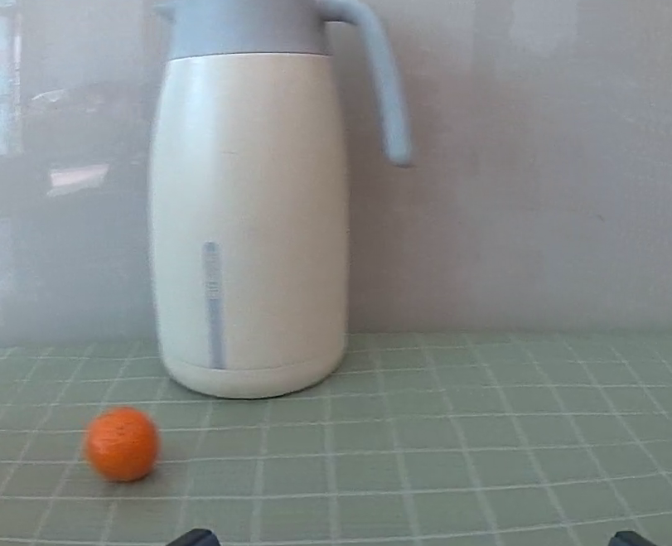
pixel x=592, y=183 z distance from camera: 48cm
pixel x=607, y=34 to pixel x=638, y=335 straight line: 26cm
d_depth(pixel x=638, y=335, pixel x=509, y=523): 22cm
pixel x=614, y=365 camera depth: 43cm
